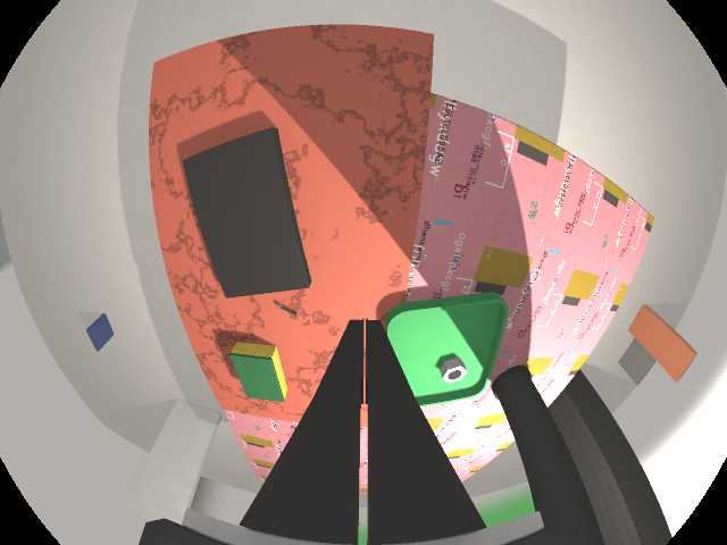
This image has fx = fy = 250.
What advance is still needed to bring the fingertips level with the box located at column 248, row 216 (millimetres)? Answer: 174 mm
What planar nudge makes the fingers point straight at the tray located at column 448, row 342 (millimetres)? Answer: 130 mm right; 188 mm down
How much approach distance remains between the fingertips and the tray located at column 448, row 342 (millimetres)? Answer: 198 mm
